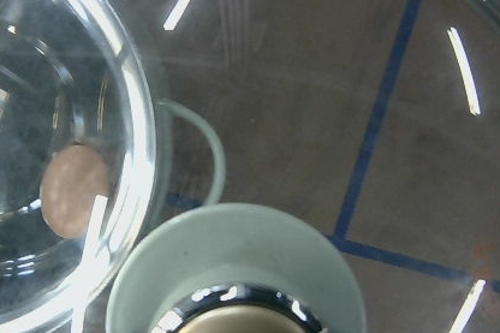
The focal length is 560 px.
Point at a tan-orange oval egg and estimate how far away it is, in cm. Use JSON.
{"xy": [75, 177], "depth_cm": 29.0}
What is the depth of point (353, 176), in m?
0.41
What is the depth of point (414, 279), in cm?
41.6
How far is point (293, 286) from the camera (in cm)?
15.5
